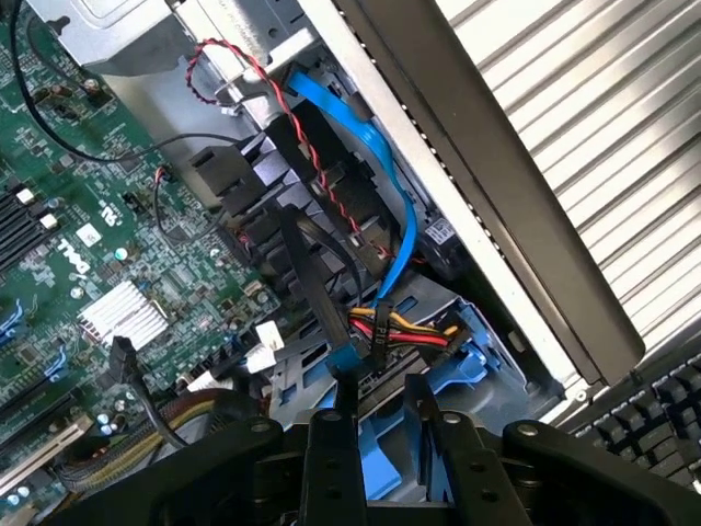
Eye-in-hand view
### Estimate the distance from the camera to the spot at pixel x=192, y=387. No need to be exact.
Approximately 277 millimetres.

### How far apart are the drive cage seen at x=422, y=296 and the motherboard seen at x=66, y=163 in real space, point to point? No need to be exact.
Approximately 255 millimetres.

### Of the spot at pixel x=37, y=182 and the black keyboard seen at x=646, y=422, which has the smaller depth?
The spot at pixel x=37, y=182.

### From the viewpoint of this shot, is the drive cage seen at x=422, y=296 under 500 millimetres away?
Yes.

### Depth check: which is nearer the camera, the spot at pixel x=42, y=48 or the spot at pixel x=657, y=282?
The spot at pixel x=42, y=48.

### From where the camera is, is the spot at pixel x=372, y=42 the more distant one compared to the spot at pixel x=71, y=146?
No.

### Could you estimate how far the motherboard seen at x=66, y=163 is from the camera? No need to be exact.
Approximately 291 millimetres.

